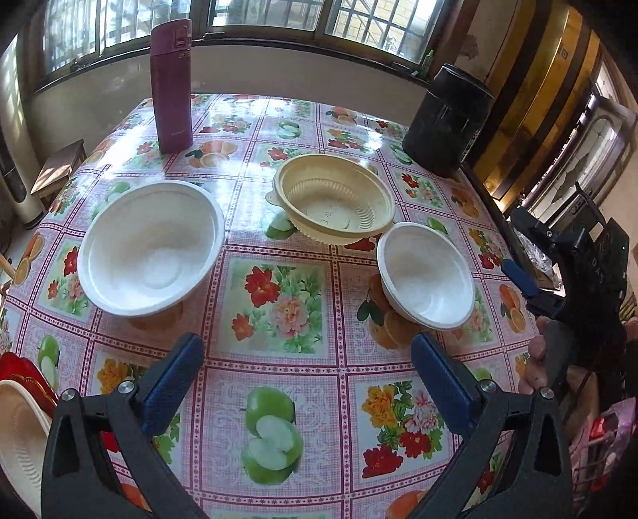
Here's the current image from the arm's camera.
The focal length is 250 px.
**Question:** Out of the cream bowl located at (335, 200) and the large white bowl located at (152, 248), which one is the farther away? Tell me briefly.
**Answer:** The cream bowl, by depth.

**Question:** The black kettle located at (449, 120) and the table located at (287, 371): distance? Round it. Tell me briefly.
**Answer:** About 52 centimetres apart.

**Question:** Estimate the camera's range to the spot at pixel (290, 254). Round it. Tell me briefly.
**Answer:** 27 centimetres, roughly.

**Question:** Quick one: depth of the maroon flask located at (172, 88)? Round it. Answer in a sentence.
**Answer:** The depth is 25 centimetres.

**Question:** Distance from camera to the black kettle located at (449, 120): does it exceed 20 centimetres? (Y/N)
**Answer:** Y

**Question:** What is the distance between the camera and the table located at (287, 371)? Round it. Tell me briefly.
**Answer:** Roughly 20 centimetres from the viewpoint.

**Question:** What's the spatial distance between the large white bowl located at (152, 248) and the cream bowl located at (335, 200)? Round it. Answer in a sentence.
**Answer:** My estimate is 24 centimetres.

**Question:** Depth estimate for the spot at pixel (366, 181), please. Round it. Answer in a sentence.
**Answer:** The camera is 31 centimetres from the spot at pixel (366, 181).

